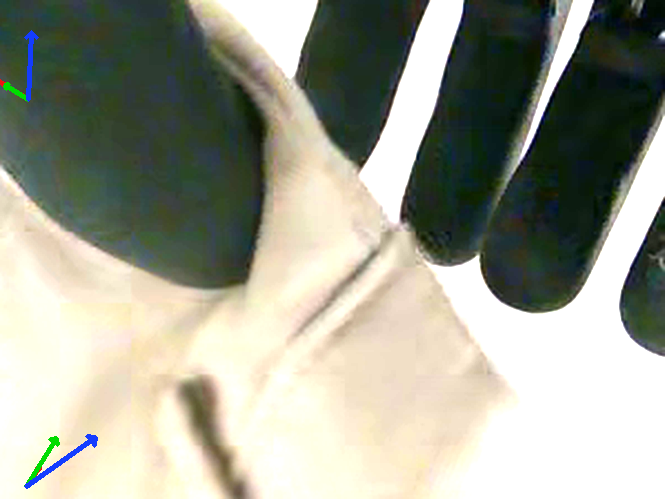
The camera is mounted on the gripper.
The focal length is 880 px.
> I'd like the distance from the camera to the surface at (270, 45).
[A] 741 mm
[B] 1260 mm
[A] 741 mm
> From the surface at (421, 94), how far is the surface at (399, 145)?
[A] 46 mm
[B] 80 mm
[A] 46 mm
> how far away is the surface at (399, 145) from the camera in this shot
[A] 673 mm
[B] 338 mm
[A] 673 mm
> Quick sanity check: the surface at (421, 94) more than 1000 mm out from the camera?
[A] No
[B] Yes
[A] No
